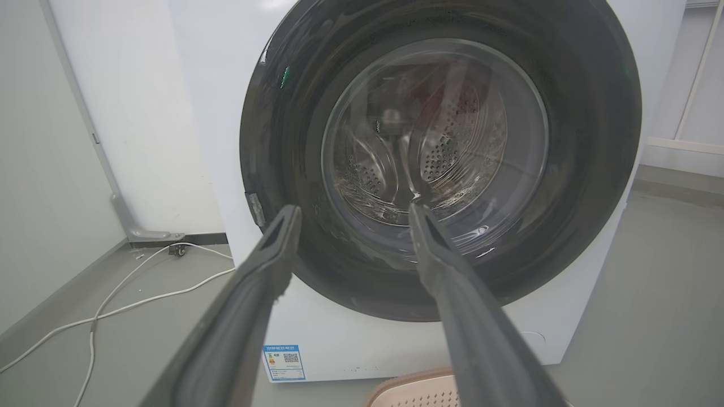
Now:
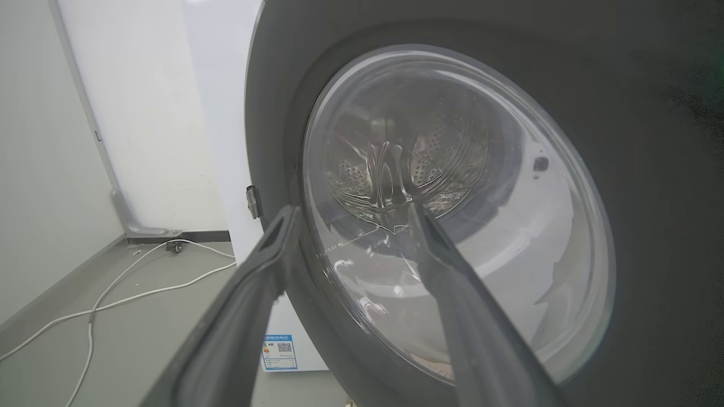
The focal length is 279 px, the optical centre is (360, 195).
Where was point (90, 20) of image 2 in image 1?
[83, 18]
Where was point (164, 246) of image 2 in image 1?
[167, 250]
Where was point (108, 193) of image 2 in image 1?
[108, 197]
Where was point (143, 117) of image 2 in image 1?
[141, 117]
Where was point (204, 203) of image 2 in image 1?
[206, 205]
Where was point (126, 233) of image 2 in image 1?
[129, 237]
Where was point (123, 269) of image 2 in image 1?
[125, 274]
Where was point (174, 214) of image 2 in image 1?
[176, 217]
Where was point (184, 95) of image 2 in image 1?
[182, 94]
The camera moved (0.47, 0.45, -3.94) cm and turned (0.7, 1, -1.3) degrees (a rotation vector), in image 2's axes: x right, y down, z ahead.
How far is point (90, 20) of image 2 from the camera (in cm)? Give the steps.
In image 1: (83, 18)
Lens distortion: too large to triangulate
Depth ~ 80.6 cm
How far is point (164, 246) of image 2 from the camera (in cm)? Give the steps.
In image 1: (167, 250)
Lens distortion: small
Without the rotation = (167, 250) rotated by (-0.7, -1, 1.3) degrees = (158, 250)
Disparity in x = 158 - 164 = -6 px, too small to triangulate
Depth ~ 111.2 cm
